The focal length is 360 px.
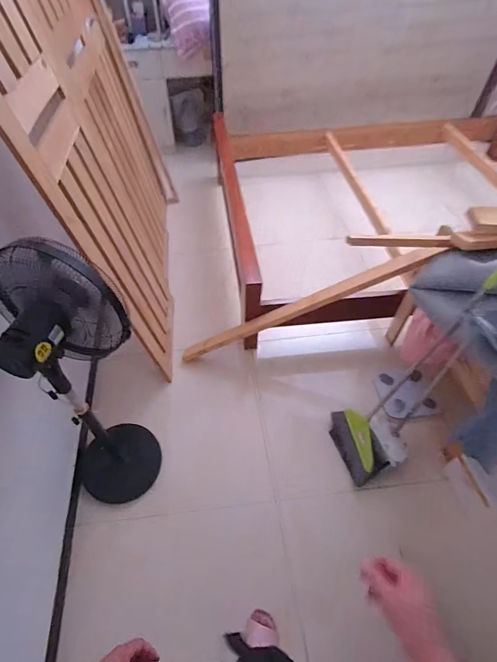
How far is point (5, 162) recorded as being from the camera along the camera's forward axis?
1.063 m

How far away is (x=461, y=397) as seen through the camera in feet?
4.158

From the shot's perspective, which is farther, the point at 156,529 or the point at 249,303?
the point at 249,303

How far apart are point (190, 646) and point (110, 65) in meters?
2.391

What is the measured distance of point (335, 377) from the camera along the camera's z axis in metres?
1.681

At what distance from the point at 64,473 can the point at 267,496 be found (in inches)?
29.75

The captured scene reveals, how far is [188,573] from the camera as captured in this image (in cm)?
123.9

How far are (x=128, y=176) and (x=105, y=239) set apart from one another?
21.36 inches

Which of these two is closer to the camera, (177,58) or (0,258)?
(0,258)

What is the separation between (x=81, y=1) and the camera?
1.471 meters

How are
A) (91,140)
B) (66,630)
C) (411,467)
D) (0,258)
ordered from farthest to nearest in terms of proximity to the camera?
(411,467)
(91,140)
(66,630)
(0,258)

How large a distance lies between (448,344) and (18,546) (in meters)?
1.423

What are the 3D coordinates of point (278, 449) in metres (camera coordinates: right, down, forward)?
(0.121, 0.490, 1.438)

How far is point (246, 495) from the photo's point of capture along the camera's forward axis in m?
1.368

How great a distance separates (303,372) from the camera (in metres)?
1.689

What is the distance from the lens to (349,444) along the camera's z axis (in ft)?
4.556

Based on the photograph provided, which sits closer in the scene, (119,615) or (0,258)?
(0,258)

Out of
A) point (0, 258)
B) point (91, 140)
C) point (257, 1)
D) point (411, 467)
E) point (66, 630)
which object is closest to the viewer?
point (0, 258)

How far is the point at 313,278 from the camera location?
2561 mm

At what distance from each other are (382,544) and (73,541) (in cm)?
108.2

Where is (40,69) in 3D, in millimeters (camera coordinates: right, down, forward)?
(-562, -698, 970)

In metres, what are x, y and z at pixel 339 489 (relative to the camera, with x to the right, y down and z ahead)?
(0.352, 0.626, 1.374)

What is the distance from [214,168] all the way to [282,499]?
2115 mm
